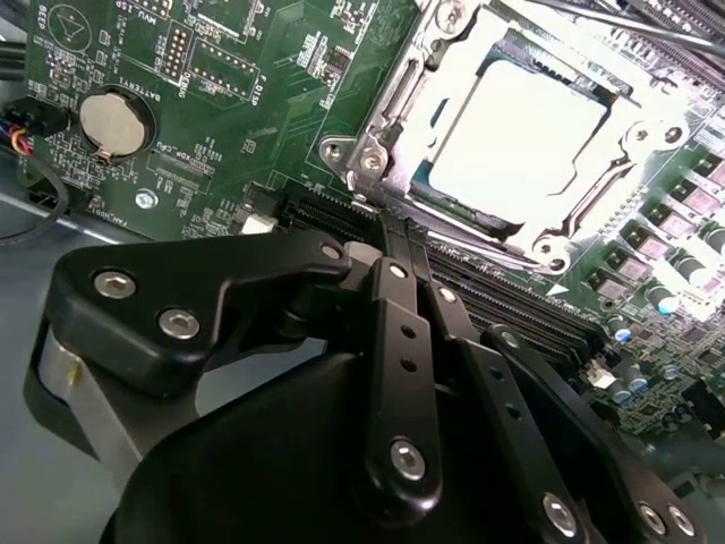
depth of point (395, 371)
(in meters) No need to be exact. approximately 0.08 metres
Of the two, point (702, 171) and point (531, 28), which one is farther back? point (702, 171)
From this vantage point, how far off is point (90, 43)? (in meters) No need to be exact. approximately 0.13 metres
